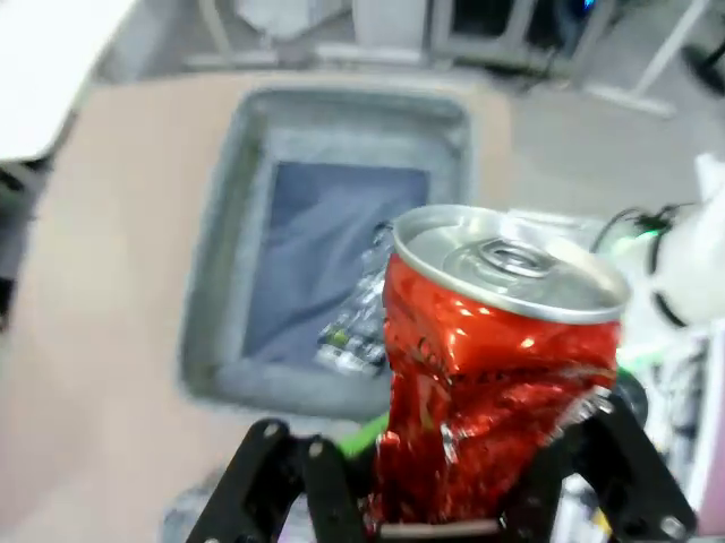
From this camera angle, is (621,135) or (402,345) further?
(621,135)

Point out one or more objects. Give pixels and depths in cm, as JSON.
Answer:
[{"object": "red can", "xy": [489, 375], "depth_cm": 8.4}]

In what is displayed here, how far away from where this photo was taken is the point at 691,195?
1.27 m

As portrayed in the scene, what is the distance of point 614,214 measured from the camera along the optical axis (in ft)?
4.13

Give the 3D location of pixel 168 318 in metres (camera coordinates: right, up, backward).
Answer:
(-0.198, -0.042, -0.386)

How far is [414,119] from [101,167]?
15.29 inches

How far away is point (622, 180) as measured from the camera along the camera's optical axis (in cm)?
129.3

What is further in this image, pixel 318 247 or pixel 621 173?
pixel 621 173

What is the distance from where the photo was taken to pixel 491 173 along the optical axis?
41.4cm

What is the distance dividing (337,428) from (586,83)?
5.677 feet

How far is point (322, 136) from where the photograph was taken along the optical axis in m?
0.40

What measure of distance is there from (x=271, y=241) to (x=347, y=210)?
81mm

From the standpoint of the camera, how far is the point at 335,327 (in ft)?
1.24

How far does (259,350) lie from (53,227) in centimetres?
33.1

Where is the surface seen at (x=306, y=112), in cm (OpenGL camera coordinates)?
(-5.5, 16.2, -37.8)

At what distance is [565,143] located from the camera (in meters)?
1.33

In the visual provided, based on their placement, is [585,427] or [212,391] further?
[212,391]

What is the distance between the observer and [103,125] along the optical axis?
17.94 inches
